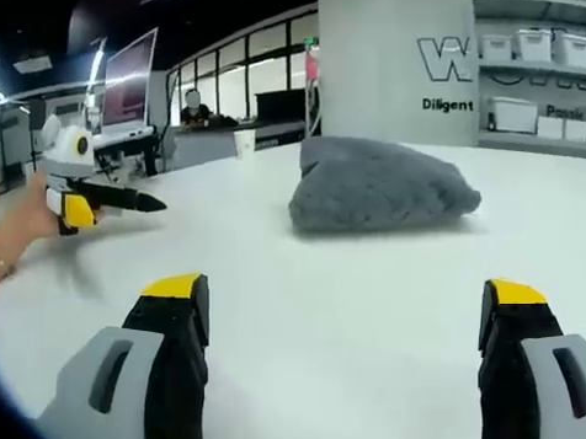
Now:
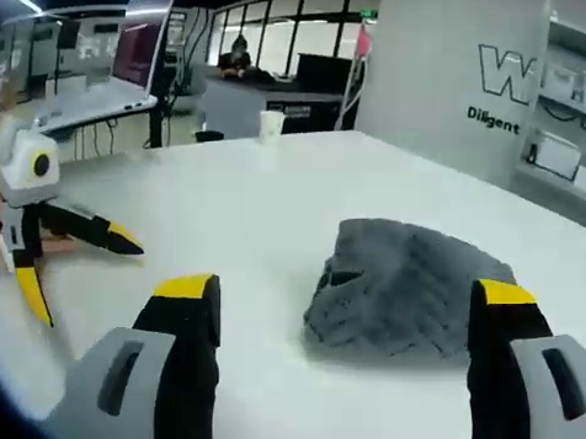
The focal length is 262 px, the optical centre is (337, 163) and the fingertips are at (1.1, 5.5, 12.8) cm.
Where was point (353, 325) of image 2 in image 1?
[333, 200]
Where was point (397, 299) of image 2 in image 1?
[365, 178]
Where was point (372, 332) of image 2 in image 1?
[349, 204]
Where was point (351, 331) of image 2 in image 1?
[331, 205]
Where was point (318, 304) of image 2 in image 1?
[300, 189]
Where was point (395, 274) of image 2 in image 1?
[358, 163]
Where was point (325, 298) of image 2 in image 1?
[305, 184]
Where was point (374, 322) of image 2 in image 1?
[350, 196]
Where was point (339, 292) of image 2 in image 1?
[315, 177]
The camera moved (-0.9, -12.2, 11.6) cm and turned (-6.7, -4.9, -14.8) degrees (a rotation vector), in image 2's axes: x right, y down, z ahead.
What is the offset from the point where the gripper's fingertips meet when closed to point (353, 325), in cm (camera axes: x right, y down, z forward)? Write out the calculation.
In image 1: (333, 200)
Lens distortion: too large to triangulate
Estimated depth ≈ 16.7 cm
Right of the camera ≈ 1.2 cm
Down from the camera ≈ 12.0 cm
From the fingertips = (right, down, depth) - fingertips = (1.2, 12.0, 16.7) - (1.1, 5.5, 12.8) = (0.1, 6.5, 3.9) cm
If I closed now, would that point be between the fingertips? no
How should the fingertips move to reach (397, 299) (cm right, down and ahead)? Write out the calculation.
In image 1: (365, 178)
Lens distortion: too large to triangulate
Estimated depth ≈ 17.7 cm
Right of the camera ≈ 4.6 cm
Down from the camera ≈ 10.4 cm
From the fingertips = (right, down, depth) - fingertips = (4.6, 10.4, 17.7) - (1.1, 5.5, 12.8) = (3.5, 4.9, 4.9) cm
If I closed now, would that point be between the fingertips? no
